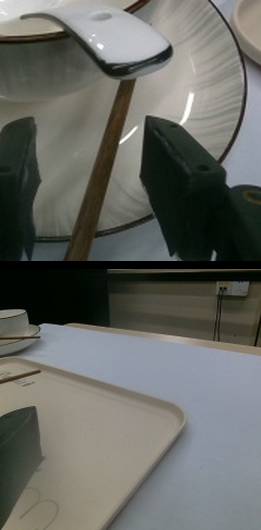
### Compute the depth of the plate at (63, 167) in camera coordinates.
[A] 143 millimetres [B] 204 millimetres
[A]

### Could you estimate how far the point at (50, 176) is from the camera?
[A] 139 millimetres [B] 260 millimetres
[A]

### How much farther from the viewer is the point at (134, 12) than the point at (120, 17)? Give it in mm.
20 millimetres

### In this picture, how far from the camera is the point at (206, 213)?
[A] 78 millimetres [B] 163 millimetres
[A]

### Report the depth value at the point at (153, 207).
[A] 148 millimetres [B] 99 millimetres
[B]

